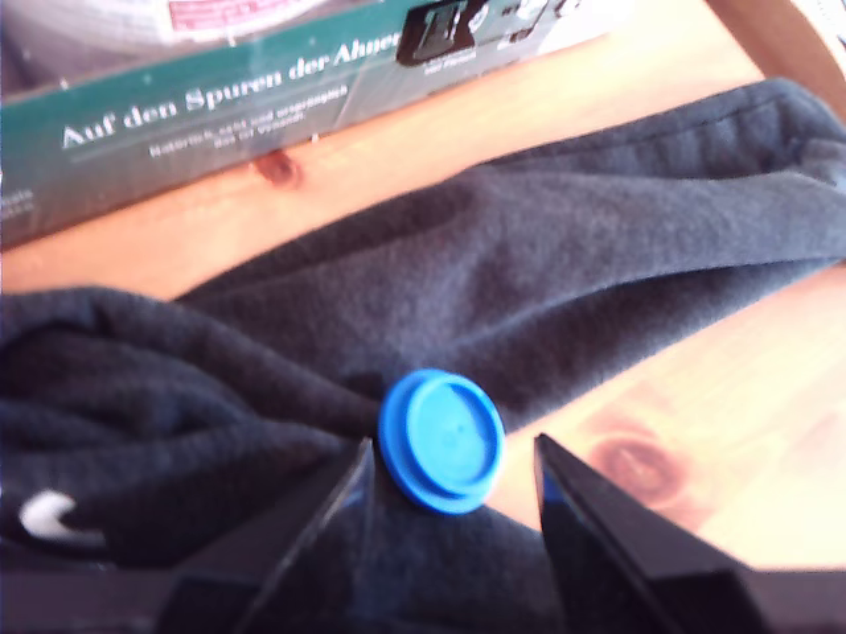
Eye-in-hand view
proximity winner the green box vs the bare wooden desk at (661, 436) = The green box.
the blue coffee capsule width estimate = 1.2 inches.
the bare wooden desk to the green box at (198, 126) dist = 6.2 inches.
